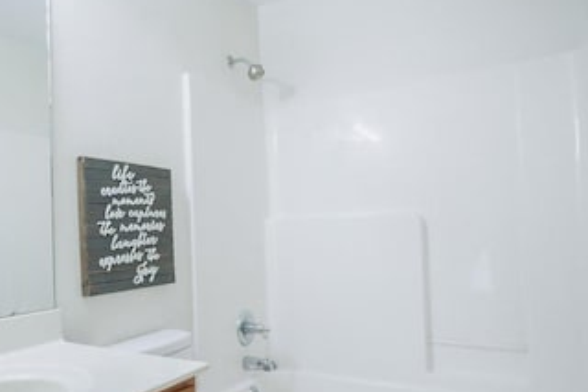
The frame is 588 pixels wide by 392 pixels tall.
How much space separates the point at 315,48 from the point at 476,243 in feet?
4.37

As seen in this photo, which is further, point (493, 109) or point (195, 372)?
point (493, 109)

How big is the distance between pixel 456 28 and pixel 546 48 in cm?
39

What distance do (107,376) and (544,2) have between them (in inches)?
93.0

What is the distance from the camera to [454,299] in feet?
7.59

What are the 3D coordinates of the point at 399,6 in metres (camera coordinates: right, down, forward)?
(0.50, -0.96, 2.53)

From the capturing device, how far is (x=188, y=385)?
982mm

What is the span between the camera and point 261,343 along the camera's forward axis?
96.3 inches

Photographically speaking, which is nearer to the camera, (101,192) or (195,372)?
(195,372)

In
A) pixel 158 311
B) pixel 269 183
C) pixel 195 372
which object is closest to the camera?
pixel 195 372

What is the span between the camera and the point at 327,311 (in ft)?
8.13

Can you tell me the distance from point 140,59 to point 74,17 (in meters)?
0.33

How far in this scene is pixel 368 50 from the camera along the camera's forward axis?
8.42ft

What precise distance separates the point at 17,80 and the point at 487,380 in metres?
2.28

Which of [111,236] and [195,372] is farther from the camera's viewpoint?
[111,236]

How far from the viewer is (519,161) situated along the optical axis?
2277mm

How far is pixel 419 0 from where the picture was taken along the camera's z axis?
2498 mm

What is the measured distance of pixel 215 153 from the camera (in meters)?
2.21

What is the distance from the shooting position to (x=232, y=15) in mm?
2514

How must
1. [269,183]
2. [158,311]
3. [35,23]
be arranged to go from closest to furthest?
[35,23]
[158,311]
[269,183]

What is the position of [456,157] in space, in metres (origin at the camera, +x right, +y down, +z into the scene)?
(0.74, -0.17, 2.37)

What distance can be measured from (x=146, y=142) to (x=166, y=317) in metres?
0.72

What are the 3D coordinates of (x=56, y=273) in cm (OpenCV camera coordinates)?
(-76, 25, 130)
